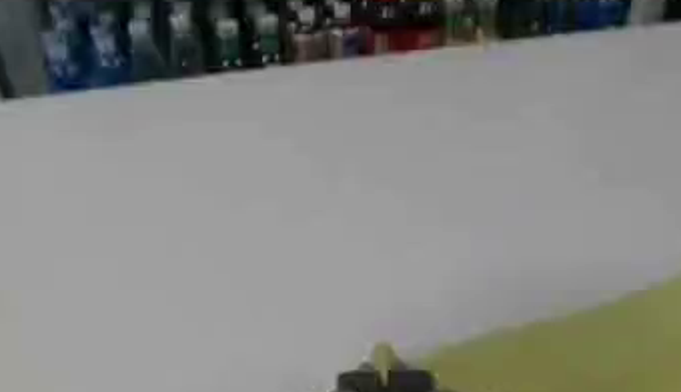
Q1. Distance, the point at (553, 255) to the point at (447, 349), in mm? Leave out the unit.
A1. 83

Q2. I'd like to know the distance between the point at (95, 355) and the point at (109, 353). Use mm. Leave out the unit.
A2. 6

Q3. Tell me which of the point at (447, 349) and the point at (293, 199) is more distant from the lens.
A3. point at (293, 199)

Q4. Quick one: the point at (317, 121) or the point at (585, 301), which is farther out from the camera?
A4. point at (317, 121)

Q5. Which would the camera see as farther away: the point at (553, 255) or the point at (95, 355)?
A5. point at (553, 255)

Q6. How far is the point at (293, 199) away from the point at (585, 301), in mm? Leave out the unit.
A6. 159

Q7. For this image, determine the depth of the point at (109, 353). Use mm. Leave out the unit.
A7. 274

